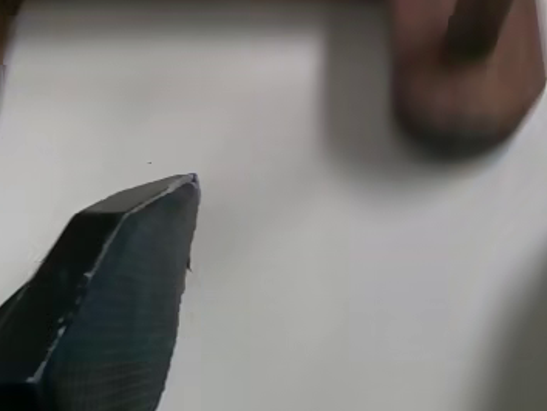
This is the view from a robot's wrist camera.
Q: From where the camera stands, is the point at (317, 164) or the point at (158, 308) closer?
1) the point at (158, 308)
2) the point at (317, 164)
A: 1) the point at (158, 308)
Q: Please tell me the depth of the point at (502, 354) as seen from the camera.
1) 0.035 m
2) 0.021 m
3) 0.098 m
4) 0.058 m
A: 3) 0.098 m
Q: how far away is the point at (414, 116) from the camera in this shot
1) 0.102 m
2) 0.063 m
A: 1) 0.102 m
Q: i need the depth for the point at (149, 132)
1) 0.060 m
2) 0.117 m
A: 2) 0.117 m
